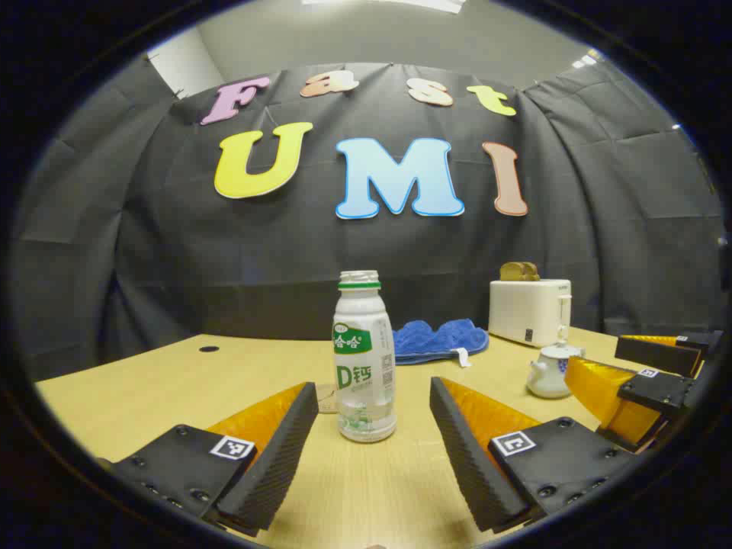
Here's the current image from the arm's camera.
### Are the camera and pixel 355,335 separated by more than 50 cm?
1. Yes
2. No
2. No

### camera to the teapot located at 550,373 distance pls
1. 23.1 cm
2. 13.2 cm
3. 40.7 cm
1. 23.1 cm

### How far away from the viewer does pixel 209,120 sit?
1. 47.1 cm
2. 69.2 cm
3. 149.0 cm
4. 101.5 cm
2. 69.2 cm

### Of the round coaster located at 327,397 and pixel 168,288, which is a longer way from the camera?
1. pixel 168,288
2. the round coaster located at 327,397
1. pixel 168,288

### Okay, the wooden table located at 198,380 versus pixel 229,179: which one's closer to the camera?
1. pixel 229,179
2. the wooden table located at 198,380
2. the wooden table located at 198,380

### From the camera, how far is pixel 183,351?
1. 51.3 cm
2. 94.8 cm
1. 51.3 cm

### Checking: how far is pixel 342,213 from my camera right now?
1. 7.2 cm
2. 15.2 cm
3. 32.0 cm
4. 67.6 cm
4. 67.6 cm

